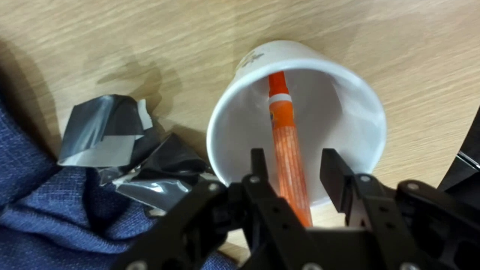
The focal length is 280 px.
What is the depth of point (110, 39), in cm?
20.0
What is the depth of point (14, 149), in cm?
21.5
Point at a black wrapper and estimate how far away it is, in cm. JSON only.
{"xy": [127, 146], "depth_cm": 19.5}
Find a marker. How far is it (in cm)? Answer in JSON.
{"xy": [288, 150], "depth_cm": 16.6}
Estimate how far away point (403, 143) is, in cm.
25.0
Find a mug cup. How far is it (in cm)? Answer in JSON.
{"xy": [320, 124], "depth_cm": 20.3}
